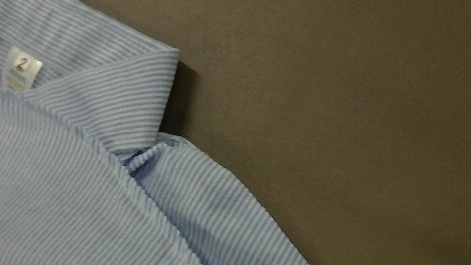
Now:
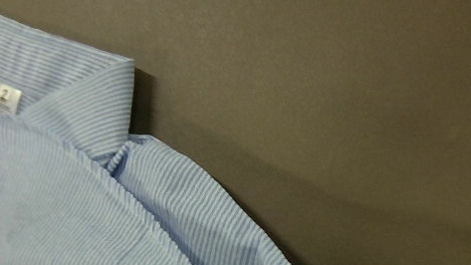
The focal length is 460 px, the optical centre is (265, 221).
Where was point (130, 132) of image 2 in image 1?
[161, 129]
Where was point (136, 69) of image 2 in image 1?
[181, 62]
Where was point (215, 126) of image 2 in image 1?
[261, 140]
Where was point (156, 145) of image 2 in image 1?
[192, 152]
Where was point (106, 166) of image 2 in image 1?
[126, 164]
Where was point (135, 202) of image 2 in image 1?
[158, 212]
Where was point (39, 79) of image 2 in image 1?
[65, 53]
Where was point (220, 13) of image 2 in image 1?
[287, 16]
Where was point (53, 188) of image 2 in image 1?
[59, 178]
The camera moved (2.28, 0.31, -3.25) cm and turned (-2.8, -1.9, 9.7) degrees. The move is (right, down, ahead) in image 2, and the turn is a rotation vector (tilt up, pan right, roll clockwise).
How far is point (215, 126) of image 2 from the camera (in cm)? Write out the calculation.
In image 1: (261, 140)
Lens distortion: small
Corrected for the turn = (261, 140) rotated by (2.8, 1.9, -9.7) degrees = (261, 117)
Parallax in x = 261 - 215 = 46 px
Pixels from centre = 261 - 265 = -4 px
Depth = (focal length × move right - pixels from centre × move ahead) / parallax = (460 × 2.28 - (-4) × (-3.25)) / 46 = (1048.8 - 13) / 46 = 1035.8 / 46 = 22.5 cm
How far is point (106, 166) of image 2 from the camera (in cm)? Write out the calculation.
In image 1: (126, 164)
Lens distortion: small
Corrected for the turn = (126, 164) rotated by (2.8, 1.9, -9.7) degrees = (132, 165)
Parallax in x = 132 - 106 = 26 px
Pixels from centre = 132 - 265 = -133 px
Depth = (focal length × move right - pixels from centre × move ahead) / parallax = (460 × 2.28 - (-133) × (-3.25)) / 26 = (1048.8 - 432.25) / 26 = 616.55 / 26 = 23.7 cm
